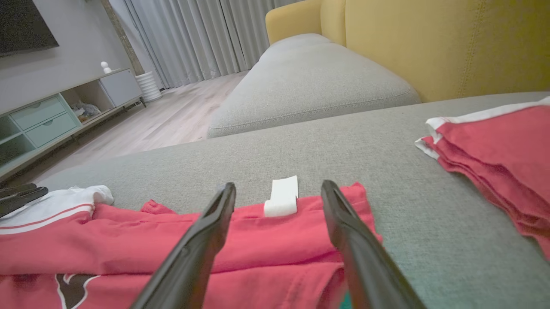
- Which of these two is further from the camera: point x=241, y=222, point x=74, y=71?
- Probably point x=74, y=71.
- Where along the depth axis is point x=235, y=247, counting from the camera? Roughly is fine.
- I'd estimate 14 centimeters.
- point x=432, y=131 further from lens than point x=256, y=171
- nope
- how much farther is point x=161, y=25 compared to point x=500, y=10
Roughly is fine.
- by 281 centimeters
- how far between point x=432, y=131 and point x=500, y=10
Roughly is fine.
- Roughly 37 centimeters.
- Next, the distance between point x=256, y=171 and point x=235, y=247. Roughly is fine.
- Approximately 11 centimeters.
